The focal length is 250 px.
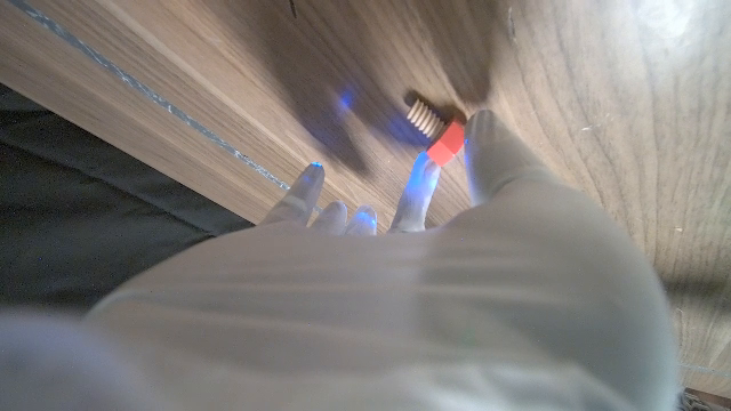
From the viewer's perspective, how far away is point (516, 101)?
12.5 cm

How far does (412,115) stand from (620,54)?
0.085 metres

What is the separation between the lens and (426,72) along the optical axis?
12.7cm

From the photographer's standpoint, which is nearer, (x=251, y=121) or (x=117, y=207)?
(x=251, y=121)

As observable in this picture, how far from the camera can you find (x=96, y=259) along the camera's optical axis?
1.227ft

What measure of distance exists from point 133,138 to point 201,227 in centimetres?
17.4

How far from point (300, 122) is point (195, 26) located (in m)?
0.076

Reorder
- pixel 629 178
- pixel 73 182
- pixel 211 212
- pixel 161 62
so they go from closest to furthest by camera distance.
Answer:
1. pixel 629 178
2. pixel 161 62
3. pixel 73 182
4. pixel 211 212

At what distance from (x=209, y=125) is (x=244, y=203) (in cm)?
20.6

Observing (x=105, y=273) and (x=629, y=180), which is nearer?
(x=629, y=180)

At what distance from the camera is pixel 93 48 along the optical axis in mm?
199

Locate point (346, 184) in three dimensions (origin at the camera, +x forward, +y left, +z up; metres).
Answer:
(0.253, 0.023, 0.027)

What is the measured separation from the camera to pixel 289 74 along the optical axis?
157mm

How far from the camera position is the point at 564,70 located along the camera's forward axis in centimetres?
10.6

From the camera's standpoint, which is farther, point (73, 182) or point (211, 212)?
point (211, 212)

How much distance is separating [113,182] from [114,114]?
0.151 meters

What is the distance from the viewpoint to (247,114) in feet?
0.682

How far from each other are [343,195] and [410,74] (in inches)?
6.39

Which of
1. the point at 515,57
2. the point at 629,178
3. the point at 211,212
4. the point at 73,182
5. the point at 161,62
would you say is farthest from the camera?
the point at 211,212

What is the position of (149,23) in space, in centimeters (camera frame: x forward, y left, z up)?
(15.8, 13.8, 11.0)

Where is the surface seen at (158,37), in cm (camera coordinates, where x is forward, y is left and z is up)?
(16.6, 13.9, 10.7)

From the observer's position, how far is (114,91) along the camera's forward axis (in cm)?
24.6

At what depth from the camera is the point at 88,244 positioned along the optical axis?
36.9 cm
